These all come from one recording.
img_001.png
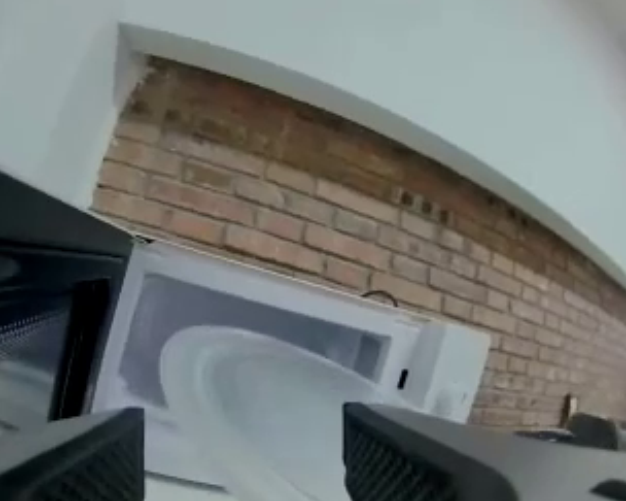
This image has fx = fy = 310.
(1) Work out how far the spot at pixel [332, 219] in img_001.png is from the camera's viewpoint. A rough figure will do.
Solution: Approximately 74 cm
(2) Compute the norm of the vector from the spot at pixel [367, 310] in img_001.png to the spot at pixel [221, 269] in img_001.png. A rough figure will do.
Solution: Approximately 16 cm
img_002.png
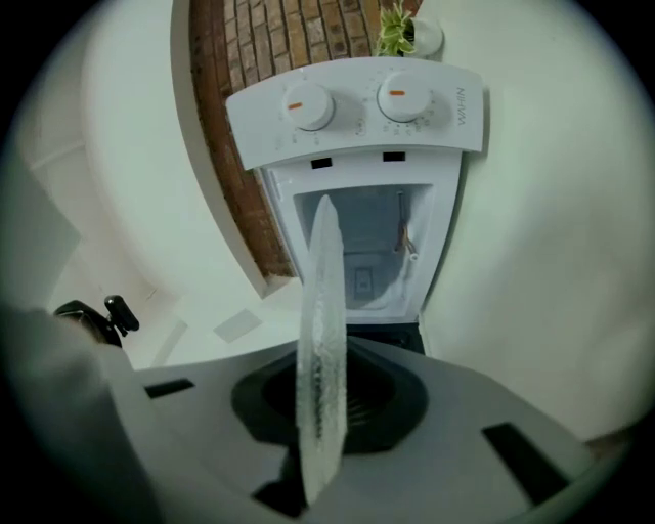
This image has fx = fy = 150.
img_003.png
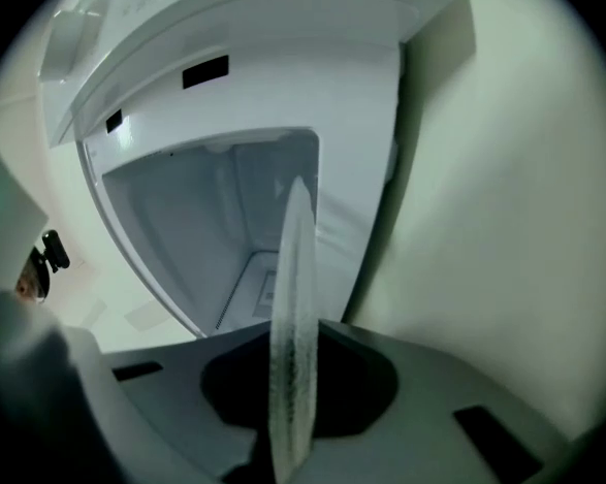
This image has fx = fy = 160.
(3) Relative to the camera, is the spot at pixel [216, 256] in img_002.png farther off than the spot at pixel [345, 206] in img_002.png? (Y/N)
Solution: Y
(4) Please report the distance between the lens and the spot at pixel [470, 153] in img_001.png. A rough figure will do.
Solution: Approximately 72 cm
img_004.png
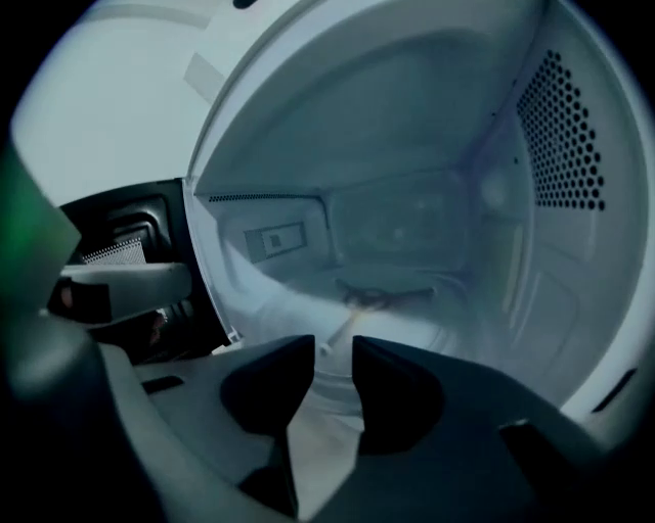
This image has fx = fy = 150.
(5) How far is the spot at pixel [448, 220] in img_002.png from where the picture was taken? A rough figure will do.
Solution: Approximately 18 cm
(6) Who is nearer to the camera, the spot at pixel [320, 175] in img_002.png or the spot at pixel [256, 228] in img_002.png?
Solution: The spot at pixel [320, 175] in img_002.png
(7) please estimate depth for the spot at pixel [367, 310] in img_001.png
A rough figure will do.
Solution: Approximately 34 cm
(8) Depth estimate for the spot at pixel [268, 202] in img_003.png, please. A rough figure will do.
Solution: Approximately 35 cm
